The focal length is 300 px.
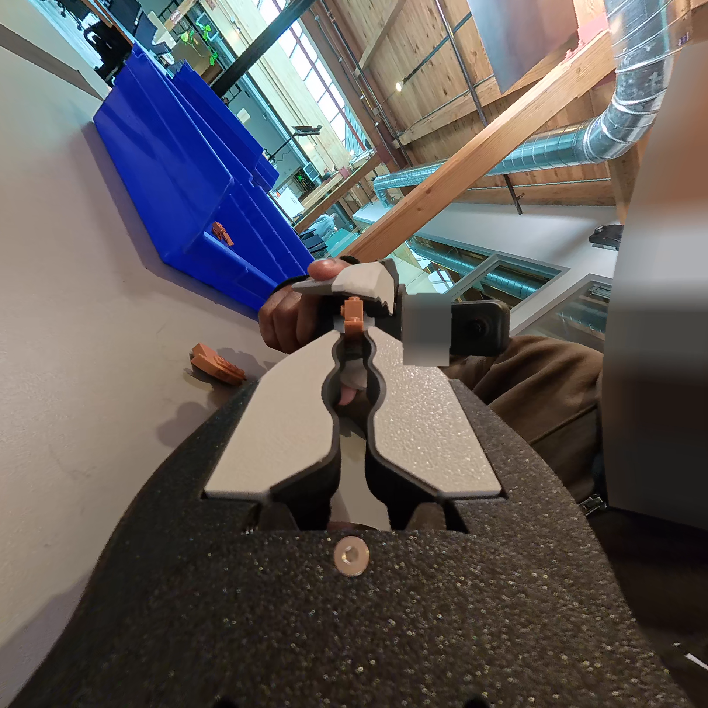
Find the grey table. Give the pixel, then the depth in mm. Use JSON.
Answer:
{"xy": [76, 344], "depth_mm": 150}

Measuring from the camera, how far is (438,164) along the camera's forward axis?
12.335 feet

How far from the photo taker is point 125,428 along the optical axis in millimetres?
143

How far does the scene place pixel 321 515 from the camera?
0.726ft

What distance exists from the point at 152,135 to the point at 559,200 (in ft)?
13.109

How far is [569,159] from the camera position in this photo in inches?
79.13

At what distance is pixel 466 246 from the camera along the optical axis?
3.832 metres

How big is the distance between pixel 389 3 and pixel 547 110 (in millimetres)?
3499

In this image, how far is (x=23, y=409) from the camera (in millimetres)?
114

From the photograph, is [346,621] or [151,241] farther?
[151,241]

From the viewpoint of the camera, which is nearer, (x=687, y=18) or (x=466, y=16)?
(x=687, y=18)

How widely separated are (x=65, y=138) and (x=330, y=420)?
1.310 feet

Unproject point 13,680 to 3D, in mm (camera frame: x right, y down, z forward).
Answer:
(-86, 82, 75)

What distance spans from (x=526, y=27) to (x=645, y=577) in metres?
2.603

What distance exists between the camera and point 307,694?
0.037 m

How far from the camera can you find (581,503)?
0.252 m

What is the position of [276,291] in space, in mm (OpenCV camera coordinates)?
(-72, -58, 276)

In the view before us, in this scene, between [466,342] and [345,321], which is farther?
[466,342]
